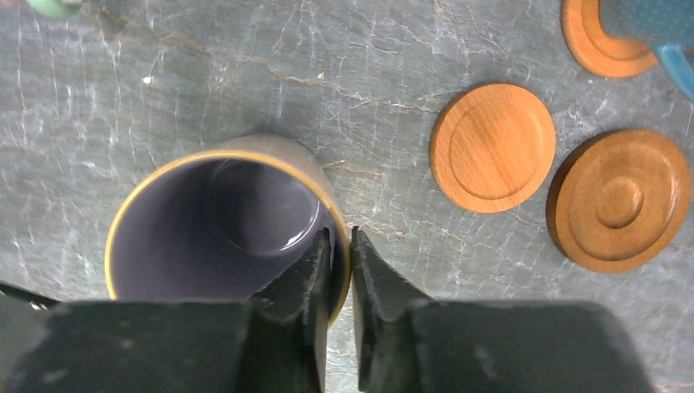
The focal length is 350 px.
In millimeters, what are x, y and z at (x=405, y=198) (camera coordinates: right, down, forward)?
(42, 1, 250)

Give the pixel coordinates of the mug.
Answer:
(245, 205)

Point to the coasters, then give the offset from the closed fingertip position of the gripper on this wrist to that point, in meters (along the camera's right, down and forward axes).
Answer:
[493,146], offset (0.103, -0.052, 0.093)

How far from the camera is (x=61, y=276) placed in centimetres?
23.2

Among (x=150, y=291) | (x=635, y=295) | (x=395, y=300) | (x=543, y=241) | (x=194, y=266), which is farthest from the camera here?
(x=635, y=295)

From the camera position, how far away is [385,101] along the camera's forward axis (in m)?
0.233

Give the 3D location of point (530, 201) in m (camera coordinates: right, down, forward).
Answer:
(0.138, 0.002, 0.262)

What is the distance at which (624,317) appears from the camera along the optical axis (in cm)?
29.6

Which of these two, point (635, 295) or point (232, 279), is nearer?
point (232, 279)

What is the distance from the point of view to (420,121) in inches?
9.42

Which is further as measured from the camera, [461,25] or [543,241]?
[543,241]

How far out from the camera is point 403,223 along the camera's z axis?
25.3 centimetres

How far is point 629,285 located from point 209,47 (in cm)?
36.5

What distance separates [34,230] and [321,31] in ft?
0.728

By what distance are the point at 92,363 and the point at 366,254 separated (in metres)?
0.088

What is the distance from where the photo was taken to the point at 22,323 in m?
0.235

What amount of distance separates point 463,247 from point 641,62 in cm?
17.6

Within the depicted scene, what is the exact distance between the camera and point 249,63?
0.718 feet

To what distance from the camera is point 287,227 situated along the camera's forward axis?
230mm
